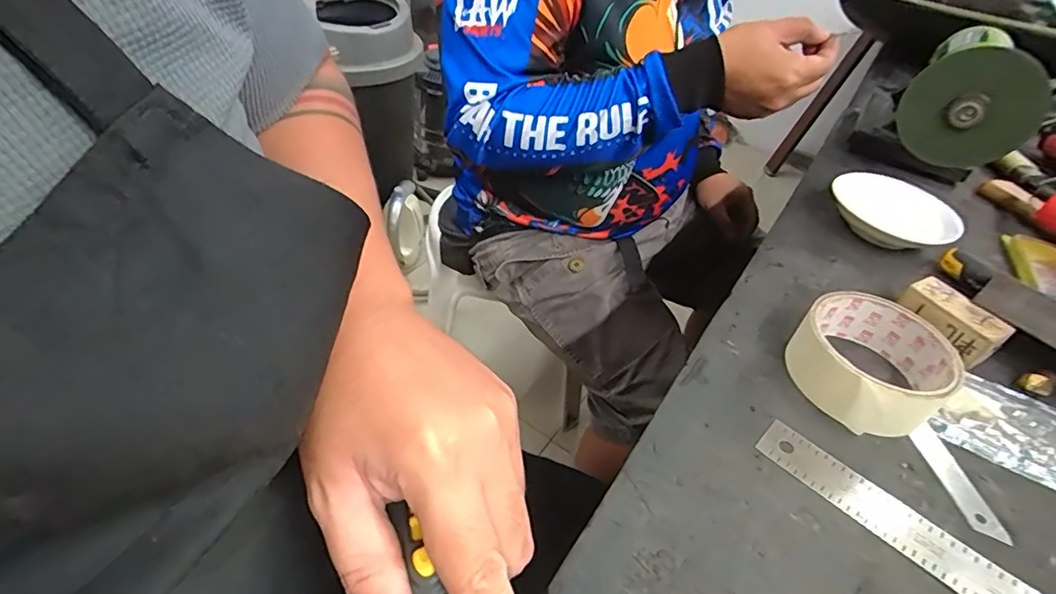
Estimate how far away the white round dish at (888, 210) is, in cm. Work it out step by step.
Endpoints: (829, 185), (961, 236)
Real size ≈ 12.3 cm
Size in pixels = √((961 - 829)² + (236 - 185)²) = 142 px
Focal length ≈ 530 px
Distance from the camera = focal length · real size / size in pixels = 530 · 12.3 / 142 = 45.9 cm
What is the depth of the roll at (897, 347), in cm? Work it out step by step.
Endpoints: (803, 318), (938, 410)
Real size ≈ 10.0 cm
Size in pixels = √((938 - 803)² + (410 - 318)²) = 163 px
Distance from the camera = focal length · real size / size in pixels = 530 · 10.0 / 163 = 32.5 cm
